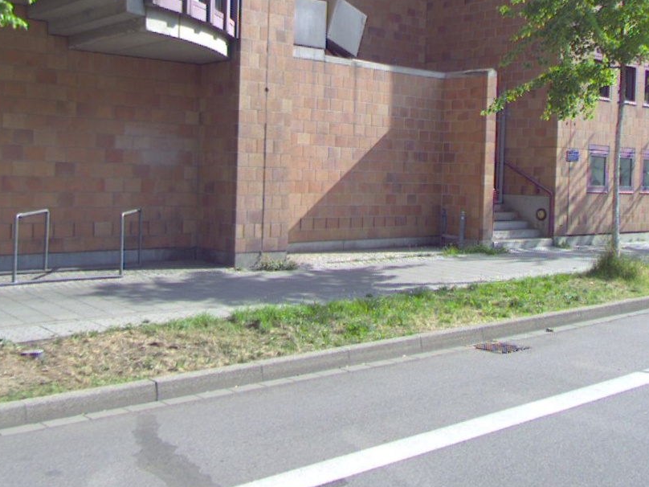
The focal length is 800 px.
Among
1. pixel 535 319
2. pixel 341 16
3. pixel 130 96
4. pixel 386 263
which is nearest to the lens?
pixel 535 319

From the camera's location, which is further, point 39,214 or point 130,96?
point 130,96

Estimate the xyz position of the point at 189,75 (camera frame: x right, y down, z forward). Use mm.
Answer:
(-2036, -2444, 11779)

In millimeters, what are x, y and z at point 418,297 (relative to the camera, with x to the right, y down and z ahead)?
(1070, 596, 9465)

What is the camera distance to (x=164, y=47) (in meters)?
10.4

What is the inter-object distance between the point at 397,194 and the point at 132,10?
7552mm

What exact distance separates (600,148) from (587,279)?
6.95 m

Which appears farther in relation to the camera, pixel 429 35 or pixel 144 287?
pixel 429 35

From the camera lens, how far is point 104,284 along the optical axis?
943cm

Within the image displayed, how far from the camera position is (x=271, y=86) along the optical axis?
11.6 meters

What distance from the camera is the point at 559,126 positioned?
17.0 m

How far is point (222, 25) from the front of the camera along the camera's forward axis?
1035cm

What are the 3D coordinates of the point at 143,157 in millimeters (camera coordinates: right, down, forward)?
(-2636, -1207, 11344)

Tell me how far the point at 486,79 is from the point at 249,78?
578 centimetres

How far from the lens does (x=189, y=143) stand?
11869 millimetres

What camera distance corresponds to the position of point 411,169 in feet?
50.6

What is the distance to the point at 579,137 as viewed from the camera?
17537 millimetres

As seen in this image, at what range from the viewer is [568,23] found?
13596mm

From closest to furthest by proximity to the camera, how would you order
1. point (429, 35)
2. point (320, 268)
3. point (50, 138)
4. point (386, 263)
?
1. point (50, 138)
2. point (320, 268)
3. point (386, 263)
4. point (429, 35)

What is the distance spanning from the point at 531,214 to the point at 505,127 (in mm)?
1916

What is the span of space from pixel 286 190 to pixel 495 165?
14.9ft

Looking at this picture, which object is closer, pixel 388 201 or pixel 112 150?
pixel 112 150

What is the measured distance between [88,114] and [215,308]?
12.8 feet
